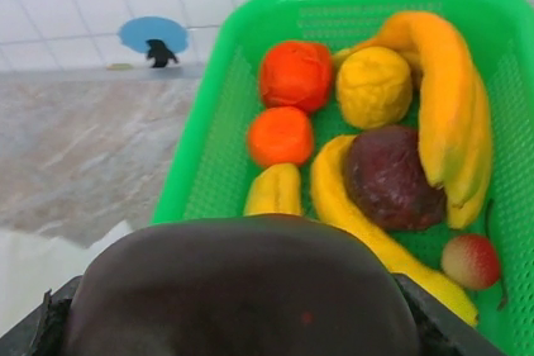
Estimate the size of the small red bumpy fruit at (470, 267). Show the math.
Real size: about 3.7 cm
Endpoints: (470, 233), (470, 289)
Size in pixels = 289 - 233 = 56 px
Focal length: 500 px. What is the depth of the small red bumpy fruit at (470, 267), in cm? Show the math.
Distance = focal length * real size / size in pixels = 500 * 3.7 / 56 = 33.0 cm
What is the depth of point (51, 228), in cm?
48.0
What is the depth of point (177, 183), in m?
0.357
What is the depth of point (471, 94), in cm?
34.1
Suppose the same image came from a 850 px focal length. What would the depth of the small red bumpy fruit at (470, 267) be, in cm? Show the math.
Distance = focal length * real size / size in pixels = 850 * 3.7 / 56 = 56.2 cm
